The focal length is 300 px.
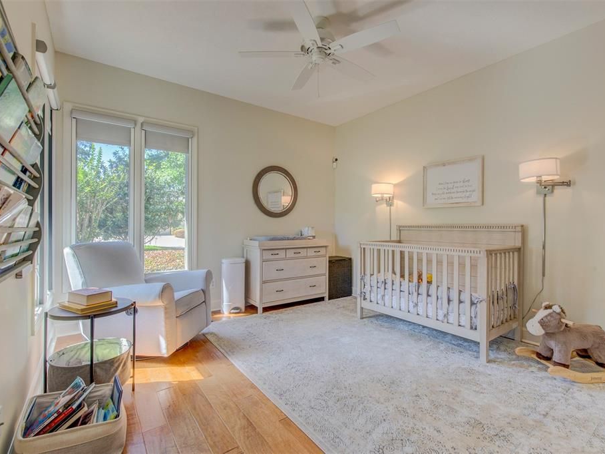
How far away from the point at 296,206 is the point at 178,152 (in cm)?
175

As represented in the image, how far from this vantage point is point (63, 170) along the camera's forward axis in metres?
2.86

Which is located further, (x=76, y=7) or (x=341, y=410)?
(x=76, y=7)

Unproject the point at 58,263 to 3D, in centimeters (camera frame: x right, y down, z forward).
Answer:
(-227, 34, 285)

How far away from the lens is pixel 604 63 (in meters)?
2.33

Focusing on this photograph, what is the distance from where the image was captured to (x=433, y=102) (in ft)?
11.5

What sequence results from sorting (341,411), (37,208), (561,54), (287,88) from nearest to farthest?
(341,411) → (37,208) → (561,54) → (287,88)

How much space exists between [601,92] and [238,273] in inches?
147

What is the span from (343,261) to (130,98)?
327cm

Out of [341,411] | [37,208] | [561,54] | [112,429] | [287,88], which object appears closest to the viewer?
[112,429]

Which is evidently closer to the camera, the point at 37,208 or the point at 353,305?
the point at 37,208

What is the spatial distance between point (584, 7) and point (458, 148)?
1.36m

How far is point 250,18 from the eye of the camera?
2.32 meters

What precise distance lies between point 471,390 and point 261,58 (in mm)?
3162

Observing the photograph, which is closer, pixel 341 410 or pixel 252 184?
pixel 341 410

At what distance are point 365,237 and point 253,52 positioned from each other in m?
2.87

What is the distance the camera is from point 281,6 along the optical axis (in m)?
2.19

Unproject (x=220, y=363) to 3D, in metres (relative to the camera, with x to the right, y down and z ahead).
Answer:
(-0.62, 1.04, 2.33)

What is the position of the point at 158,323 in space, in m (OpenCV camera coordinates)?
(-1.07, 0.72, 2.28)

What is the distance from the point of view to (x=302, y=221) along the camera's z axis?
4582 millimetres

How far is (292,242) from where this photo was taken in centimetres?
388

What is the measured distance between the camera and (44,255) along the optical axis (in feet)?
8.58

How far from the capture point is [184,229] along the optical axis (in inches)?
141
